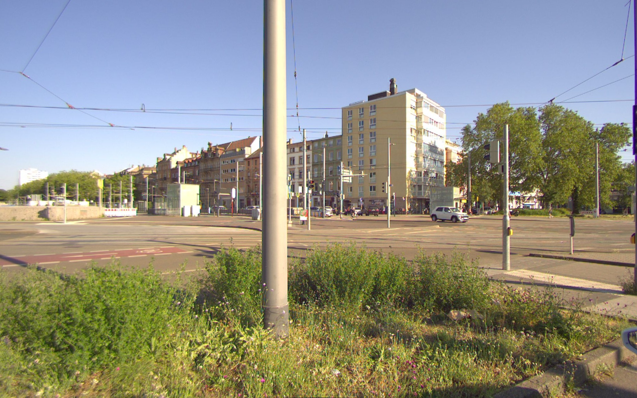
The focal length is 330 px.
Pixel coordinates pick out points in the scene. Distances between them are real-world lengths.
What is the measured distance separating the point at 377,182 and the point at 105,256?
60626 mm

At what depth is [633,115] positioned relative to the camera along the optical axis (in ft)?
18.0

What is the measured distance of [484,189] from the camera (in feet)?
183

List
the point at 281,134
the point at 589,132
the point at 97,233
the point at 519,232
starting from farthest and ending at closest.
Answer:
1. the point at 589,132
2. the point at 519,232
3. the point at 97,233
4. the point at 281,134

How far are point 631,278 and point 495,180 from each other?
59503 millimetres

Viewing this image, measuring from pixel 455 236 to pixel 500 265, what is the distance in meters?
7.63

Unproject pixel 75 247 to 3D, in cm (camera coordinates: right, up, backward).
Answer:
(-842, -152, -1121)

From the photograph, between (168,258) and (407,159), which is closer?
(168,258)

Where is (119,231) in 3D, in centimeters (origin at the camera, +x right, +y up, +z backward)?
(-1075, -155, -1747)

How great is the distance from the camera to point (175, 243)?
12600 mm

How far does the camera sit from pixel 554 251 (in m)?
10.1

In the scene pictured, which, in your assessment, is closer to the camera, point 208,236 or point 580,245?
point 580,245

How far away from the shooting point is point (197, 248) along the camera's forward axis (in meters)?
11.0

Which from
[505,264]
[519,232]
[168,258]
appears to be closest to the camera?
[505,264]

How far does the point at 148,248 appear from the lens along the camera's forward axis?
434 inches

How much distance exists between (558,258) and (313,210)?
128 ft

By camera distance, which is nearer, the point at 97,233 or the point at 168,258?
the point at 168,258

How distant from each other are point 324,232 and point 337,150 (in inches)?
2352

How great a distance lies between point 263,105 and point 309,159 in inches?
3025

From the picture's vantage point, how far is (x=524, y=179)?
58844mm

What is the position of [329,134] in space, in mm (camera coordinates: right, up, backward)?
(2066, 14660, -74667)

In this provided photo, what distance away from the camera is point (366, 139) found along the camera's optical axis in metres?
68.7

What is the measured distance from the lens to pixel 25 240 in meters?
13.4
